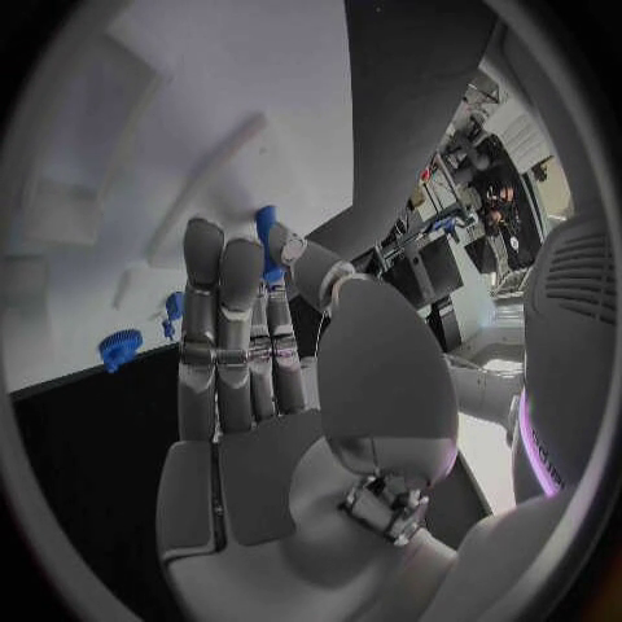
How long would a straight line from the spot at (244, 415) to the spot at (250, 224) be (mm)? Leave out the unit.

112

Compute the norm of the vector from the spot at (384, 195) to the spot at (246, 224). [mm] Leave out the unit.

202

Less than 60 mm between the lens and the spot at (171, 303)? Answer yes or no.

No.

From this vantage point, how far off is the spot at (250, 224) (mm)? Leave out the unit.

131

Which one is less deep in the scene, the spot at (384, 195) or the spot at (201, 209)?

spot at (201, 209)

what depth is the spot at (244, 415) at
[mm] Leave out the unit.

81

